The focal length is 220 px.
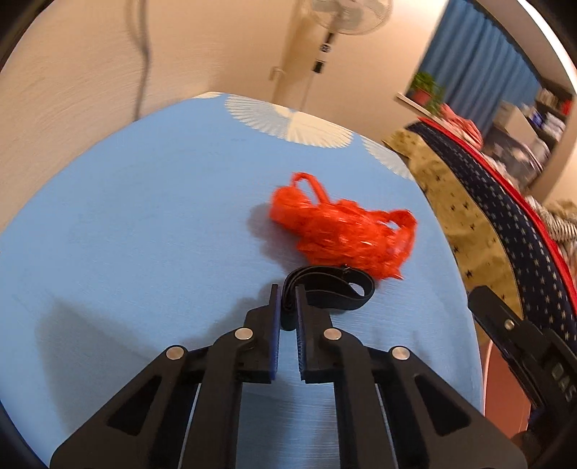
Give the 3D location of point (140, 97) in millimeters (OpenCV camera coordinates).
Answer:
(-205, -191, 210)

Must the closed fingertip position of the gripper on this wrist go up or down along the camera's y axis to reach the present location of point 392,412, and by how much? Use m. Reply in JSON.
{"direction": "down", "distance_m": 0.023}

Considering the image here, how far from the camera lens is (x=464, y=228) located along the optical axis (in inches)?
17.25

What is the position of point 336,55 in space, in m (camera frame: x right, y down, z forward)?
(0.285, -1.074, 0.976)

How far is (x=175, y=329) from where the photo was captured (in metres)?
0.105

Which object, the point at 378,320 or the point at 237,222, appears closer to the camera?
the point at 378,320

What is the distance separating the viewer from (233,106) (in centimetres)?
36.2

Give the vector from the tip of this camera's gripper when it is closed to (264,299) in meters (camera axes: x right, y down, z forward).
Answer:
(-0.015, 0.006, 0.007)

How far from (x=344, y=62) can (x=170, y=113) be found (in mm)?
1241

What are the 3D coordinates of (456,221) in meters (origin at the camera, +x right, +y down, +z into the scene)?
(0.455, -0.038, 0.479)

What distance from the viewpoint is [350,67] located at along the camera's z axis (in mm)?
1026

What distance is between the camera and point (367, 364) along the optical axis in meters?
0.062

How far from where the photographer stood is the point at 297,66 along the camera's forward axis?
1.069 metres

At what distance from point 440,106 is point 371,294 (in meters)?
2.061

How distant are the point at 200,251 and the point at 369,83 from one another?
146.1 centimetres

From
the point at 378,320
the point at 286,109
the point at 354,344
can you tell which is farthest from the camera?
the point at 286,109

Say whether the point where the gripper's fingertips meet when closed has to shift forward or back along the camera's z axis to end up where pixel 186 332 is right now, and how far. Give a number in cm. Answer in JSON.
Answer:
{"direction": "back", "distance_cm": 2.4}

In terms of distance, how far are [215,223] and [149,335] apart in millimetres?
97

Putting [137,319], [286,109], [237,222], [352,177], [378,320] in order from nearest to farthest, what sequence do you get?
[137,319] < [378,320] < [237,222] < [352,177] < [286,109]

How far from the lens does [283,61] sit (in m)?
0.997

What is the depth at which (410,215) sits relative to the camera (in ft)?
0.618

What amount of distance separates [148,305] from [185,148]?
0.186 m

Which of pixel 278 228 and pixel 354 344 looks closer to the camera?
pixel 354 344

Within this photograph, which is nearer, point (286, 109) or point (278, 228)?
point (278, 228)

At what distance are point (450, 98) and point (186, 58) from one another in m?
2.325

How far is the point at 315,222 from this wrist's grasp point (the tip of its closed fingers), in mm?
49

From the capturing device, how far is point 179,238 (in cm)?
14.5
